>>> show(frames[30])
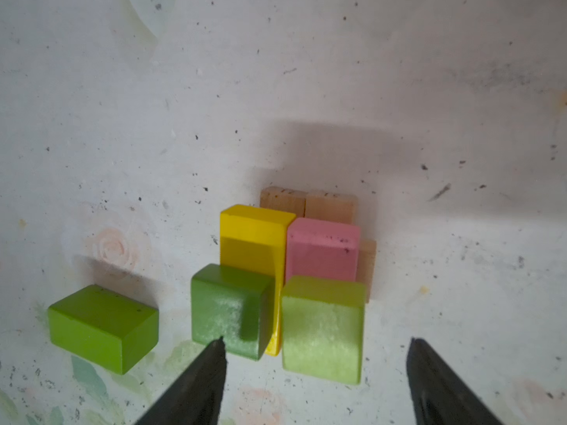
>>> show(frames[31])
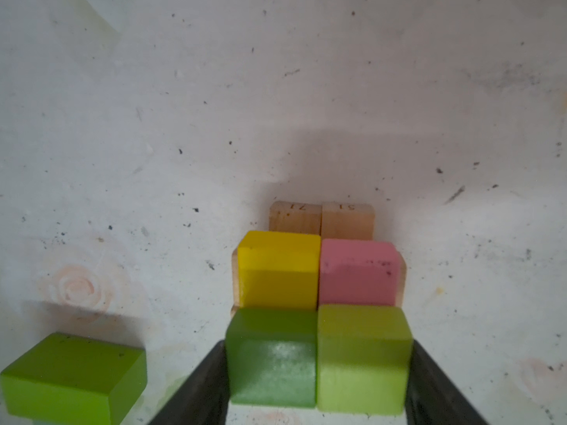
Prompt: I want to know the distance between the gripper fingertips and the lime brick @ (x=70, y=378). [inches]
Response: 6

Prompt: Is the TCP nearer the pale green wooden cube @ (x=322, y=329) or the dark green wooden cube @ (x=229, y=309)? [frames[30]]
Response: pale green wooden cube

